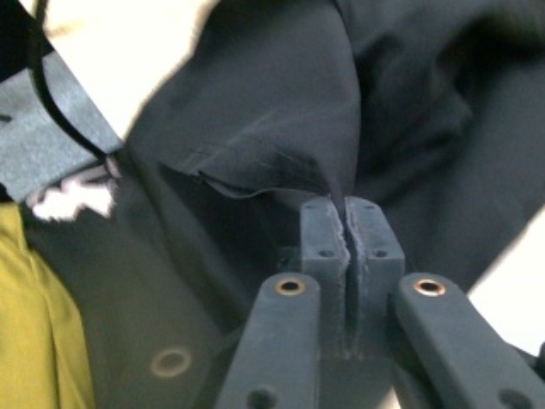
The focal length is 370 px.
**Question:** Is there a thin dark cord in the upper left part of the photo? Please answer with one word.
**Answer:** Yes

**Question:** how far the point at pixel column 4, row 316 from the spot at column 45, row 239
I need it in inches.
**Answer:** Looks like 2.4 in.

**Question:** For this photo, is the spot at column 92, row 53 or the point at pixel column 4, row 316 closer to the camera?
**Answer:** It's the point at pixel column 4, row 316.

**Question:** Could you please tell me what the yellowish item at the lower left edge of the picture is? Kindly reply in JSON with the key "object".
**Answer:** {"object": "yellow-green fabric"}

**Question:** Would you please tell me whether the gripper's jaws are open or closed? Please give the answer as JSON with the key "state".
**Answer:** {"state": "closed"}

